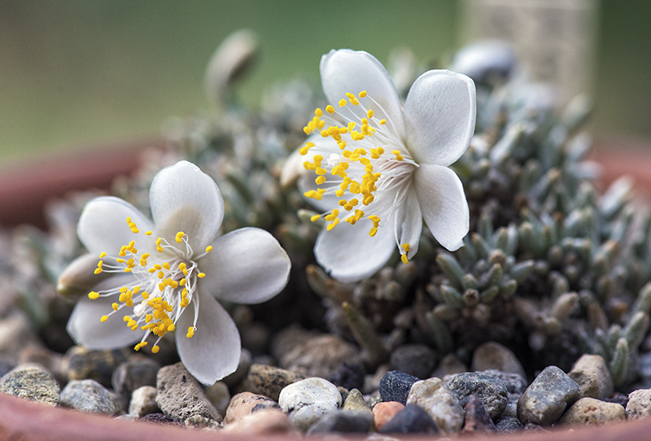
I'd like to know the width of the flower center at <360, 163>.
Answer:
0.5 inches.
Give me the width of the white flower at <384, 163>, please.
a. 2.3 inches
b. 1.6 inches
c. 3.4 inches
d. 1.1 inches
Answer:
d. 1.1 inches
Let's figure out how wide the white flower petal at <439, 116> is.
Answer:
0.4 inches.
Give me the longest visible dimension of the flower center at <360, 163>.
Answer:
0.9 inches.
Compute the real length of the porous gray stone at <182, 395>.
a. 1.7 inches
b. 0.8 inches
c. 0.4 inches
Answer:
c. 0.4 inches
Estimate the actual length of the pebble at <320, 355>.
Answer:
0.5 inches.
